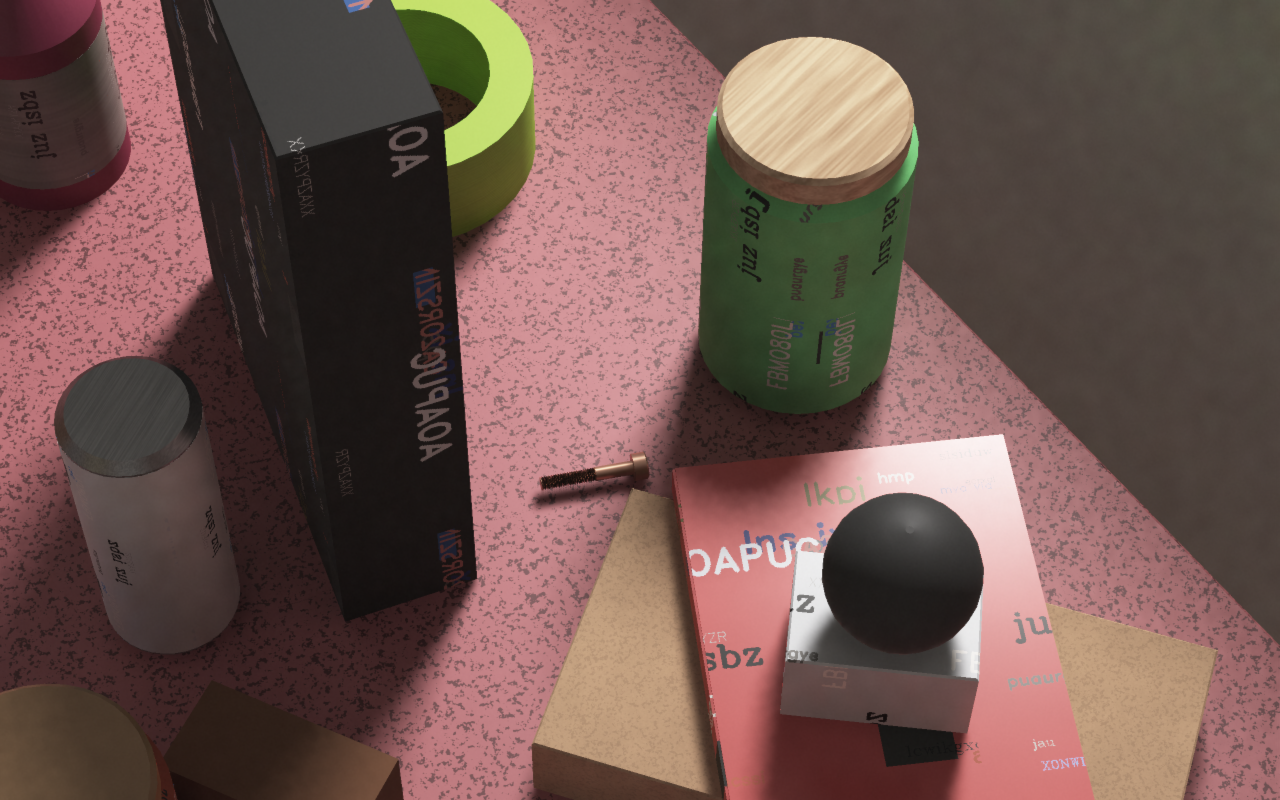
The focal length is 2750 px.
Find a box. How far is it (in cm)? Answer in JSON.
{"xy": [337, 274], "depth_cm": 91.7}
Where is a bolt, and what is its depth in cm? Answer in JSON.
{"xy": [600, 473], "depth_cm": 112.4}
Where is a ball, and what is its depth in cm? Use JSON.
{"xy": [902, 573], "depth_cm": 93.9}
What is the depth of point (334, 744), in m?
1.00
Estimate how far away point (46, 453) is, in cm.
113.7
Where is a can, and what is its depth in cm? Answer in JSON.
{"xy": [149, 502], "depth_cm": 99.1}
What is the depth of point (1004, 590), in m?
1.04
